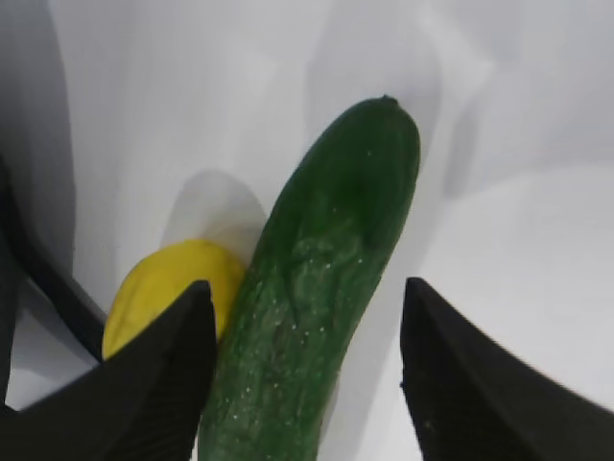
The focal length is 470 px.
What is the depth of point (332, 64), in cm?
17.7
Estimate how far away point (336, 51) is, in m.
0.17
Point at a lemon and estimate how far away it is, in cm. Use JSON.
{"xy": [158, 282], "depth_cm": 18.4}
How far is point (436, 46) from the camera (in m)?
0.16
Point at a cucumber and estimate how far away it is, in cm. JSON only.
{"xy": [326, 279], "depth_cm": 15.2}
